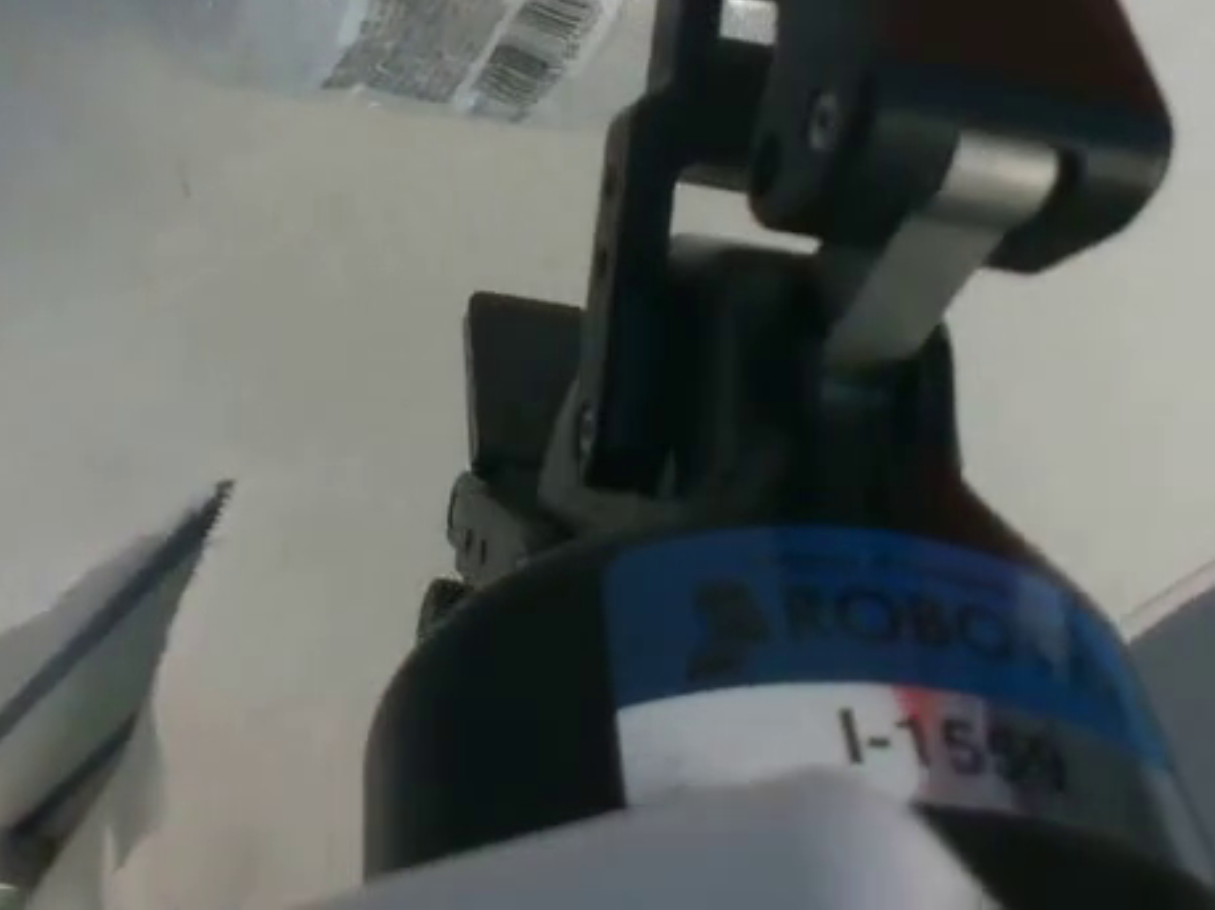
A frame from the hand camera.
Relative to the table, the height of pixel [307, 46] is 0.06 m.
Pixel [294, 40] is 0.06 m above the table.
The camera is 0.27 m above the table.
